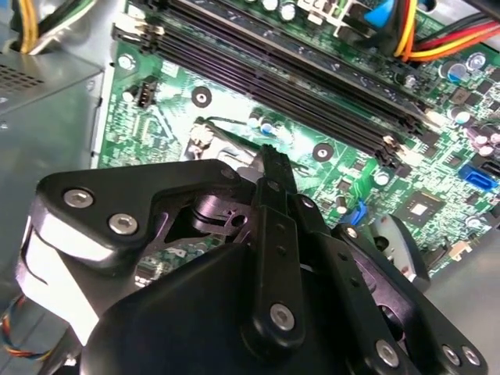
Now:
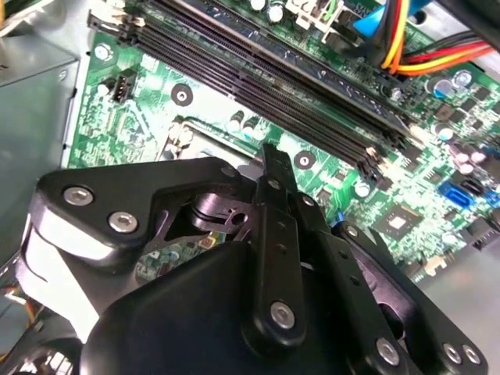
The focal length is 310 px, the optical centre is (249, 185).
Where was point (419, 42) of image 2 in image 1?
[430, 28]
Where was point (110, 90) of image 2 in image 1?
[134, 97]
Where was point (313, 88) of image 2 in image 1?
[328, 82]
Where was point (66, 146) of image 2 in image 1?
[93, 153]
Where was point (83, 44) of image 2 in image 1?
[107, 56]
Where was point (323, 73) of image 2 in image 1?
[337, 65]
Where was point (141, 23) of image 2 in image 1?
[161, 32]
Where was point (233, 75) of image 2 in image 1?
[250, 74]
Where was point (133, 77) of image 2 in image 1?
[155, 83]
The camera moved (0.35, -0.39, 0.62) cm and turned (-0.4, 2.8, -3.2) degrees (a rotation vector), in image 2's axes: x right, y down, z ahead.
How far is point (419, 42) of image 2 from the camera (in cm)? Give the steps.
In image 1: (430, 28)
Lens distortion: small
With the camera's turn undone = (430, 28) rotated by (0.4, -2.8, 3.2) degrees = (419, 39)
Parallax in y = 39 - 42 = -3 px, too small to triangulate
Depth by eye: about 13.7 cm
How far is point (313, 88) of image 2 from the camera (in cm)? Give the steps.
In image 1: (328, 82)
Lens distortion: small
With the camera's turn undone = (328, 82) rotated by (0.4, -2.8, 3.2) degrees = (318, 85)
Parallax in x = 318 - 313 = 5 px, too small to triangulate
Depth by eye: about 15.1 cm
